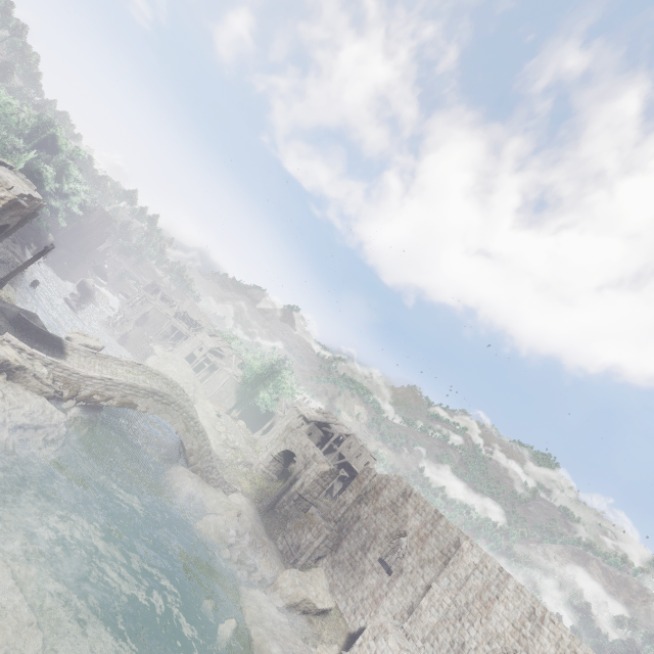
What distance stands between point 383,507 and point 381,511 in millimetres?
342

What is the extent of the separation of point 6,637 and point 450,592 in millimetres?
21477

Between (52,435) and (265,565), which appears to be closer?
(52,435)

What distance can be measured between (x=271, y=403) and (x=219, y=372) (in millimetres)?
14487

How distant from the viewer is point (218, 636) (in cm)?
1552

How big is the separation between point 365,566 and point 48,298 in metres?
41.0

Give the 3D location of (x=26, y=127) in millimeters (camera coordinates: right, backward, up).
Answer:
(-30514, -33156, 20256)

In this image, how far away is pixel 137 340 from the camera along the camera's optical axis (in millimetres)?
60844

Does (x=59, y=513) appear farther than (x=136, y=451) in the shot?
No

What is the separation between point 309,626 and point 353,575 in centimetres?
506

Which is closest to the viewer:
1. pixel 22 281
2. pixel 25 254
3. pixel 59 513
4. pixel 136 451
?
pixel 59 513

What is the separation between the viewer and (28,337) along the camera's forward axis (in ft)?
65.3

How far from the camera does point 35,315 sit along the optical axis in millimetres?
21406

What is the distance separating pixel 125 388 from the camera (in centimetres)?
2084

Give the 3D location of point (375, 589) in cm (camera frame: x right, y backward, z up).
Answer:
(338, -2275, -1824)

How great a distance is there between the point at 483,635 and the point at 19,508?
24043 millimetres

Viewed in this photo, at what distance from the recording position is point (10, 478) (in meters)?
13.6

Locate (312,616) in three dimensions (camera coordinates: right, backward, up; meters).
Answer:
(-0.95, -20.91, -18.52)

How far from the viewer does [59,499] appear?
48.6ft

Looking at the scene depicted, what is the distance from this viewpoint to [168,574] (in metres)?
16.6

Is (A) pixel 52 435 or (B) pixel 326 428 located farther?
(B) pixel 326 428

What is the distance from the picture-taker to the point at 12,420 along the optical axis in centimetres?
1496

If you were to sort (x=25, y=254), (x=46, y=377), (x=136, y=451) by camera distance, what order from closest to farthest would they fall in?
(x=46, y=377) → (x=136, y=451) → (x=25, y=254)
